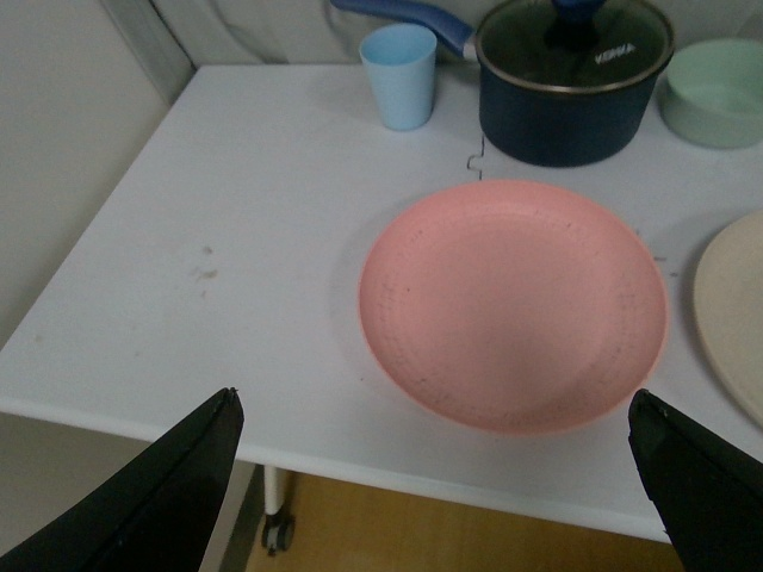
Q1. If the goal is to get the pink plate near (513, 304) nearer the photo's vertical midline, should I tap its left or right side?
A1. Right.

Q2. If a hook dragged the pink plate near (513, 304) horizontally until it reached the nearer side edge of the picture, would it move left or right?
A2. Right.

